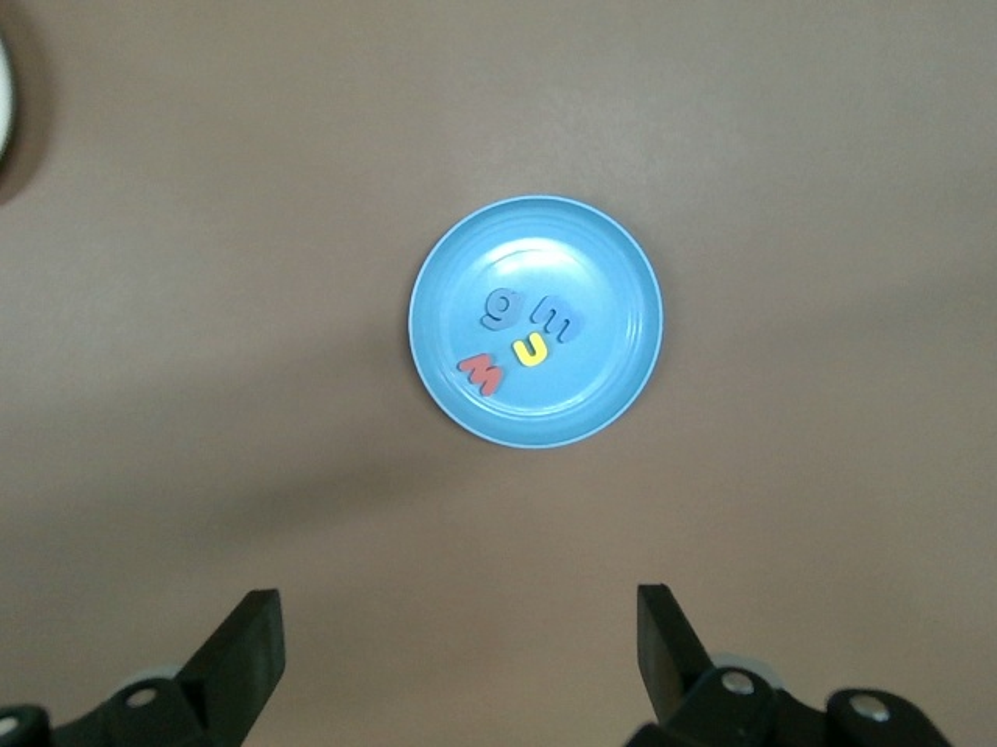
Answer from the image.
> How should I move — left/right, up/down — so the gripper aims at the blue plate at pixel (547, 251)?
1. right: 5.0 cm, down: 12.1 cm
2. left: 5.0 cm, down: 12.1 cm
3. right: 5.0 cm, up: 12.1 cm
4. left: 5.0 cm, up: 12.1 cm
3
